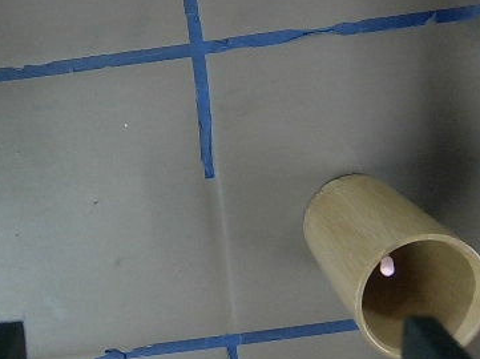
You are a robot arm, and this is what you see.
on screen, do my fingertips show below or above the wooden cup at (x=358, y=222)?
The fingertips appear below the wooden cup at (x=358, y=222) in the photo.
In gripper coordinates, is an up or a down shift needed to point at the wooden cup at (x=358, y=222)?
The gripper should go down.
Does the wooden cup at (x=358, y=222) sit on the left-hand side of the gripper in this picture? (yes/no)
No
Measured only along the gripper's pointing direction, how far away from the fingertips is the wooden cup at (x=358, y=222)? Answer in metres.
The wooden cup at (x=358, y=222): 0.239m.
